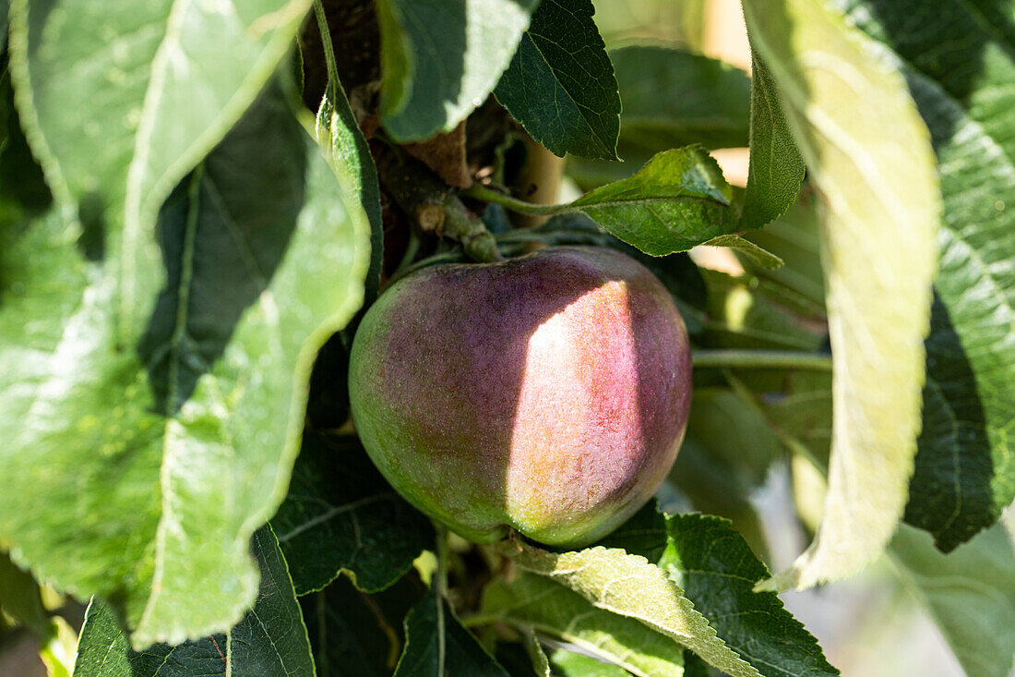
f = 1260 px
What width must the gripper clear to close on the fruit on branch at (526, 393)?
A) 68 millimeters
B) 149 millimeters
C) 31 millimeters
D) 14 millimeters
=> A
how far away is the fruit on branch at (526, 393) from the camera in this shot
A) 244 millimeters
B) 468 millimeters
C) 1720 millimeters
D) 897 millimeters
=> A
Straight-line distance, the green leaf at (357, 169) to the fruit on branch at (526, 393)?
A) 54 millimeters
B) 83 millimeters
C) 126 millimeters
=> A
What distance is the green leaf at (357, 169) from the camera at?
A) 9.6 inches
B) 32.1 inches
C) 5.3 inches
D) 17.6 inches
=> A
